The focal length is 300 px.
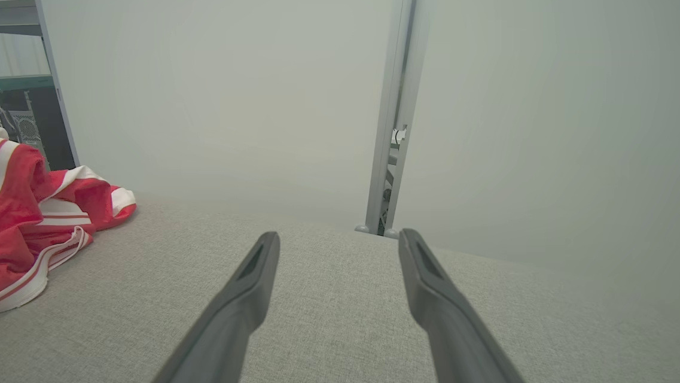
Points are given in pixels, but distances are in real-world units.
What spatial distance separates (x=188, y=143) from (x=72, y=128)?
0.431 metres

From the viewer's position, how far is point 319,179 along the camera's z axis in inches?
28.73

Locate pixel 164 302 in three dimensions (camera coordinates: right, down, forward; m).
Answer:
(-0.161, 0.101, 0.264)

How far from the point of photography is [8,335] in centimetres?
21.5

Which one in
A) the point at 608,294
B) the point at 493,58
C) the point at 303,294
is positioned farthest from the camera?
the point at 493,58

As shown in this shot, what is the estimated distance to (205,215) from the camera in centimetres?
45.0

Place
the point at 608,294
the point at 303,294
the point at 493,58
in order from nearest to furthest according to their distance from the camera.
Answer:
the point at 303,294, the point at 608,294, the point at 493,58

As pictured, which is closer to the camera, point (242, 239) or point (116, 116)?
point (242, 239)

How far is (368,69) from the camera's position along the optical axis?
24.13 inches

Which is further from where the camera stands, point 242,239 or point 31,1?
point 31,1

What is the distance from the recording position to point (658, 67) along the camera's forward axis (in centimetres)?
49.0

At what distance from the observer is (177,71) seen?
0.717 metres

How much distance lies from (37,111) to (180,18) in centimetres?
116.6

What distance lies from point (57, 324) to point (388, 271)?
1.033 ft

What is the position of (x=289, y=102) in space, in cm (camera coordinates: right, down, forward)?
(-11.9, -20.6, 67.8)

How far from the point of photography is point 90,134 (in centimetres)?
86.0

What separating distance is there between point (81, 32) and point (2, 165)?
29.22 inches

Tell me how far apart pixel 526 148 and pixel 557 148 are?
0.055 meters

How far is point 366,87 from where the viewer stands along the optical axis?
0.626 metres

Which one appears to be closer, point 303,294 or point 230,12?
point 303,294

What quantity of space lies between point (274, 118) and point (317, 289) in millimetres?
501

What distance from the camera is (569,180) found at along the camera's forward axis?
0.591 m

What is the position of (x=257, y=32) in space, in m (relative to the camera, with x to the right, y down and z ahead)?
(-0.183, -0.350, 0.639)
